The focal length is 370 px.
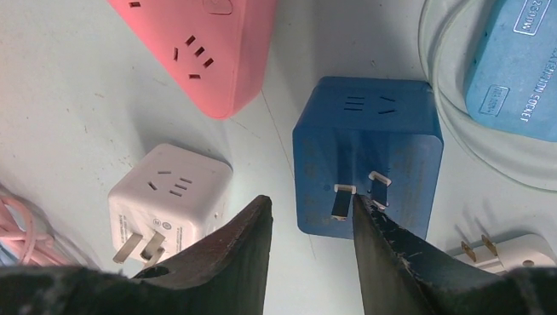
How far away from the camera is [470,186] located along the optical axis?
20.0cm

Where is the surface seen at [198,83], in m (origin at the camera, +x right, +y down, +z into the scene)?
(-0.040, -0.038, 0.190)

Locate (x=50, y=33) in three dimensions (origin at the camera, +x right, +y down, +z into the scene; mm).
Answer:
(-145, -79, 248)

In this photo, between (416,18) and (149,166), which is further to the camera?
(149,166)

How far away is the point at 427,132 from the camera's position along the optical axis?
0.442 feet

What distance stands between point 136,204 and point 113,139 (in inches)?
3.48

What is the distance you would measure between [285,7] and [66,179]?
0.249 metres

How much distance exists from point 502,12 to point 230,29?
0.113 meters

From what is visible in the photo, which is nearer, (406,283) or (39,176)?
(406,283)

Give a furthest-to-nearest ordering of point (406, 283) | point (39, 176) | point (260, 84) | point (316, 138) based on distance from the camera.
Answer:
point (39, 176) > point (260, 84) > point (316, 138) > point (406, 283)

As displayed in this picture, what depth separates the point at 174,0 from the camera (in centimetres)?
16.6

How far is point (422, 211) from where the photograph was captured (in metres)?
0.152

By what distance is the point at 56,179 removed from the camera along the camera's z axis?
0.332 m

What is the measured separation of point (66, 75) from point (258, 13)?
0.555 ft

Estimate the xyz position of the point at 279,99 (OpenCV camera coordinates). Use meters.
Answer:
(0.001, -0.034, 0.215)

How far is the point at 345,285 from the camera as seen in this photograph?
281 millimetres

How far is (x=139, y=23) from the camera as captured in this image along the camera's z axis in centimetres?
18.5

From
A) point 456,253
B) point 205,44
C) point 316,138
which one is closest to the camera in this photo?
point 316,138

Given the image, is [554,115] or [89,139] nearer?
[554,115]

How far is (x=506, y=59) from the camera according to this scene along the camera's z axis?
147 mm

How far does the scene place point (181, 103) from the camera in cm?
24.1

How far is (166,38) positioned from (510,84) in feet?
0.528

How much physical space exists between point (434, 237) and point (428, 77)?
0.354 ft
